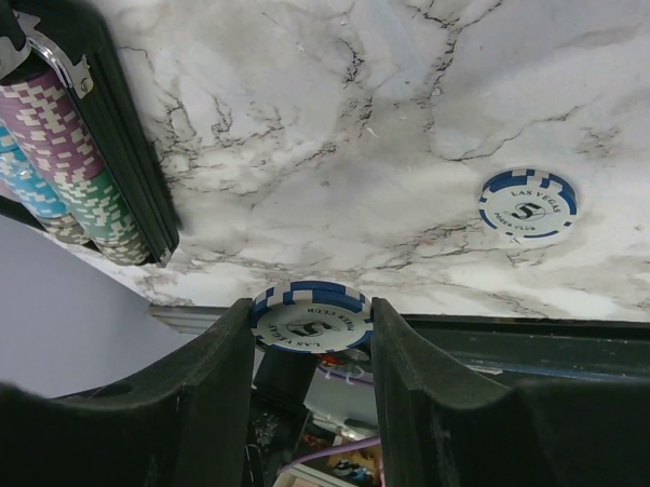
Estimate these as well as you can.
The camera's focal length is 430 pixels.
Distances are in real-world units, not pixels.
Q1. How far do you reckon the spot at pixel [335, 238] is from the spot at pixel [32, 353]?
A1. It comes to 48.8cm.

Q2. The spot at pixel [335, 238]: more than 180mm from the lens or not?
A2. Yes.

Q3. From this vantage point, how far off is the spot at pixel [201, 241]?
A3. Depth: 35.5cm.

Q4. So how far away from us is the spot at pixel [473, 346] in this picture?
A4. I'd say 35.0cm.

